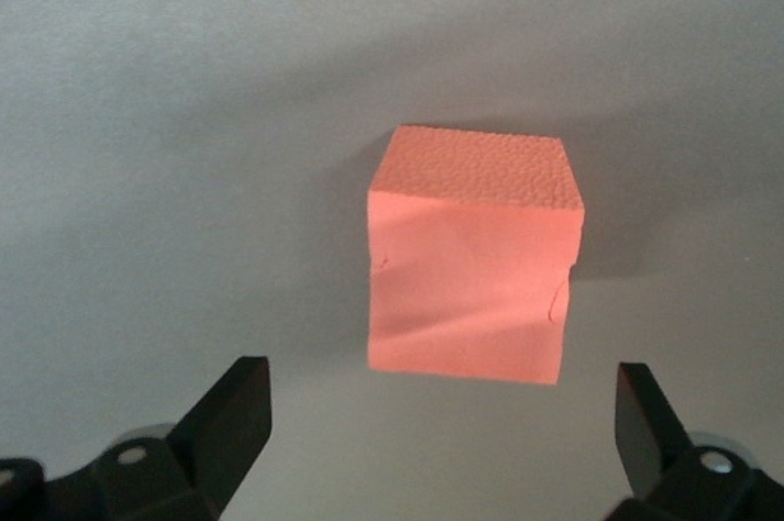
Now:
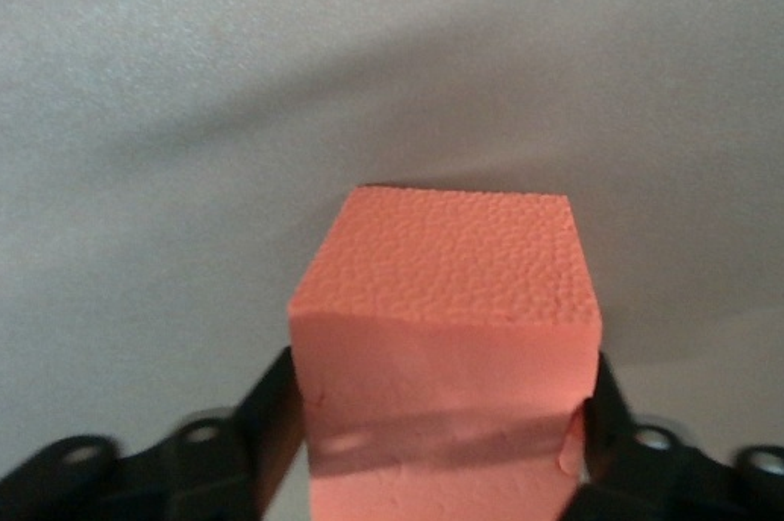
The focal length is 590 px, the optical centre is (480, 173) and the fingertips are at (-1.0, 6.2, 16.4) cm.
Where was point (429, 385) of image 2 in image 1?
[462, 251]
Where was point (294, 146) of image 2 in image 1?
[350, 96]
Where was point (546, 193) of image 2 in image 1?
[544, 135]
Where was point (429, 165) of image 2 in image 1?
[456, 112]
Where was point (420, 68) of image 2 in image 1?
[452, 41]
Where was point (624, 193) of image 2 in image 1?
[603, 138]
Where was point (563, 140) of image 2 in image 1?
[559, 95]
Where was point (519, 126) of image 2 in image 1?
[526, 83]
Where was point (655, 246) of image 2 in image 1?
[625, 180]
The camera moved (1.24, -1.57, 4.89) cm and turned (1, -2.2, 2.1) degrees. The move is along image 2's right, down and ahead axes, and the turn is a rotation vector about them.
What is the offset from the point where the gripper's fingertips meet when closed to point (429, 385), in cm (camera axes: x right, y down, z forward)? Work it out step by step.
In image 1: (462, 251)
Lens distortion: small
Without the rotation = (462, 251) rotated by (-1, 2.2, -2.1) degrees = (488, 262)
Disparity in y = 262 − 385 = -123 px
Pixels from centre = 262 − 173 = 89 px
Depth = (focal length × move down − pixels from centre × move ahead) ÷ disparity = (590 × (-1.57) − 89 × 4.89) ÷ (-123) = (-926.3 − 435.21) ÷ (-123) = -1361.51 ÷ (-123) = 11.1 cm
Right of the camera = (x − centre x) × depth ÷ focal length = (429 − 480) × 11.1 ÷ 590 = -1.0 cm
Down from the camera = (y − centre y) × depth ÷ focal length = (385 − 173) × 11.1 ÷ 590 = 4.0 cm
From the fingertips = (right, down, depth) − fingertips = (-1.0, 4.0, 11.1) − (-1.0, 6.2, 16.4) = (0.0, -2.2, -5.3) cm
Between the fingers? no
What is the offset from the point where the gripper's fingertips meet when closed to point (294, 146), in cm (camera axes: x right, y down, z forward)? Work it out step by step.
In image 1: (350, 96)
Lens distortion: small
Without the rotation = (350, 96) rotated by (-1, 2.2, -2.1) degrees = (371, 111)
Disparity in x = 371 − 294 = 77 px
Pixels from centre = 371 − 480 = -109 px
Depth = (focal length × move right − pixels from centre × move ahead) ÷ disparity = (590 × 1.24 − (-109) × 4.89) ÷ 77 = (731.6 − (-533.01)) ÷ 77 = 1264.61 ÷ 77 = 16.4 cm
Right of the camera = (x − centre x) × depth ÷ focal length = (294 − 480) × 16.4 ÷ 590 = -5.2 cm
Down from the camera = (y − centre y) × depth ÷ focal length = (146 − 173) × 16.4 ÷ 590 = -0.8 cm
From the fingertips = (right, down, depth) − fingertips = (-5.2, -0.8, 16.4) − (-1.0, 6.2, 16.4) = (-4.2, -7.0, 0.0) cm
Between the fingers? no
